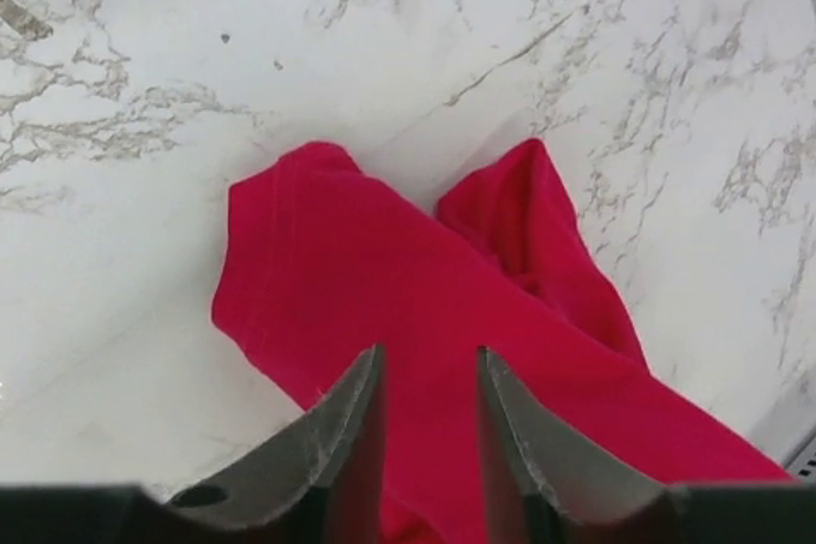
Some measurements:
**Question:** Locate a crimson cloth and estimate the distance from the camera (cm).
**Answer:** column 407, row 263, 27 centimetres

